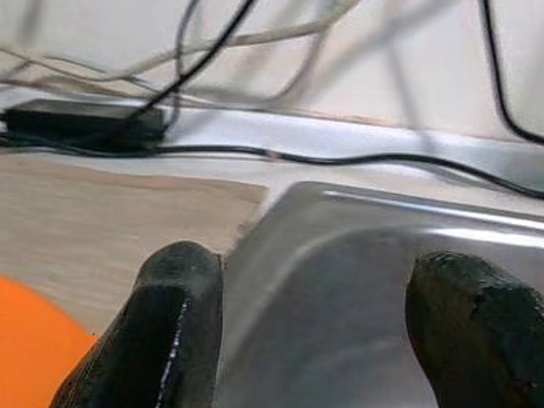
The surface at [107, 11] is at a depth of 0.497 meters.
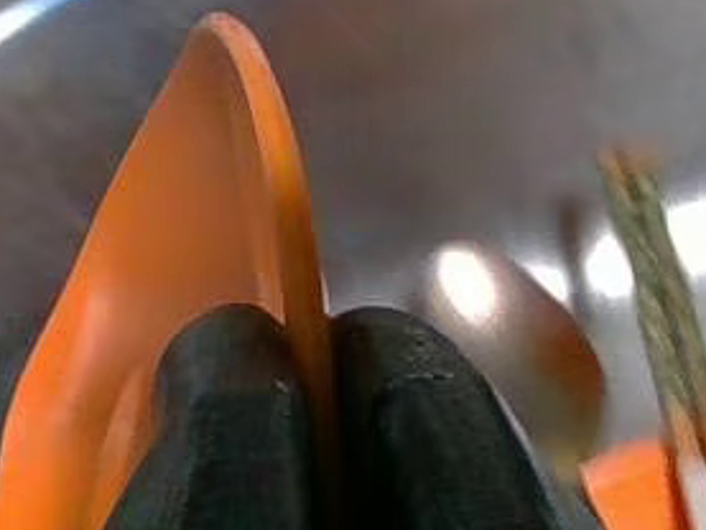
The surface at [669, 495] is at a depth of 0.252 meters.
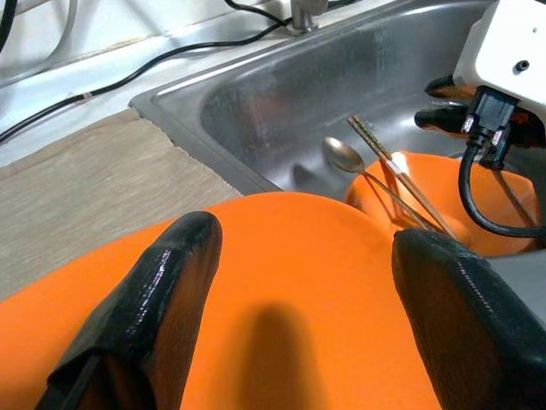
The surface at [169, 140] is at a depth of 0.306 meters.
